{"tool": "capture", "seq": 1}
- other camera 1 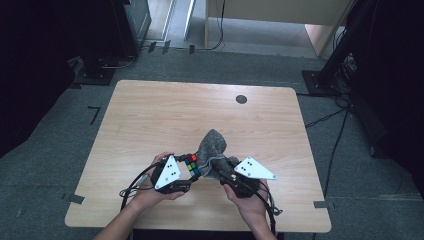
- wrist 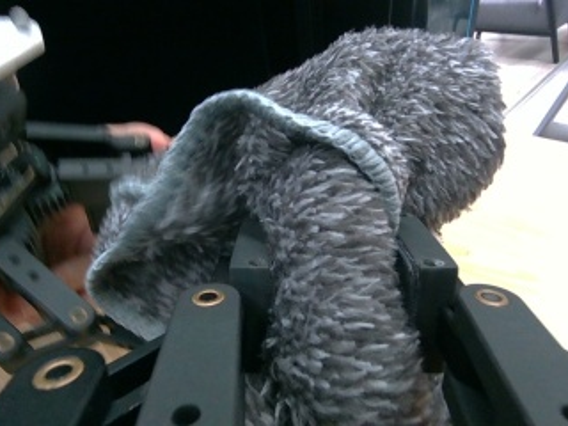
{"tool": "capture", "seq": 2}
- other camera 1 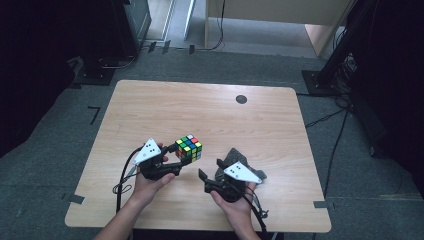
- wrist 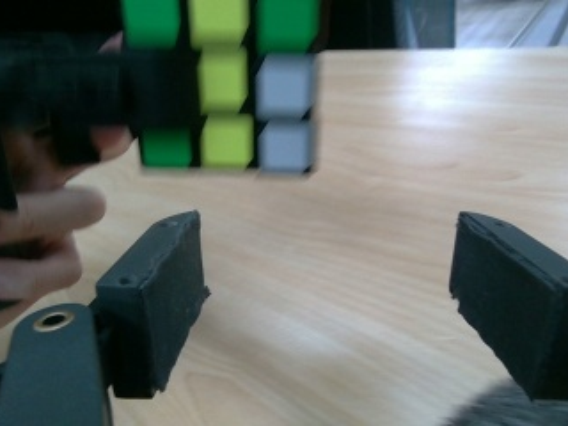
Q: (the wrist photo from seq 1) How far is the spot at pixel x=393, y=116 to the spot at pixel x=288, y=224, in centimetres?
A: They're about 4.0 centimetres apart.
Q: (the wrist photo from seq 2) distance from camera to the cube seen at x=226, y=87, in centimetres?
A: Somewhere near 11.7 centimetres.
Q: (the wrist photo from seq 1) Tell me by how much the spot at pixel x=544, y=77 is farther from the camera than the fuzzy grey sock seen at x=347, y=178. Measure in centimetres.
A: by 235.1 centimetres
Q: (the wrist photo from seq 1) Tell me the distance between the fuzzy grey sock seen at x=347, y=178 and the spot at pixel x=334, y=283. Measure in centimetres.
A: I'd say 2.1 centimetres.
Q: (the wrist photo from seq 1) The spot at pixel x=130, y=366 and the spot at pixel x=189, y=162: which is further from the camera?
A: The spot at pixel x=189, y=162, I'd say.
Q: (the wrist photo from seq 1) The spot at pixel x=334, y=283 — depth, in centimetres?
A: 7.1 centimetres or so.
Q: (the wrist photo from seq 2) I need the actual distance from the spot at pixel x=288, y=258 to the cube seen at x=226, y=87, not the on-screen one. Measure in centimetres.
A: approx 15.2 centimetres
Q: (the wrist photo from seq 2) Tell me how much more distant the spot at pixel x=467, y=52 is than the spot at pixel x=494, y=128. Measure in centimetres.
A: Roughly 14.0 centimetres.
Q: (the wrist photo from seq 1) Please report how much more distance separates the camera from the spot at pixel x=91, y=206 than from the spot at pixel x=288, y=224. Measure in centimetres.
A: By about 10.9 centimetres.
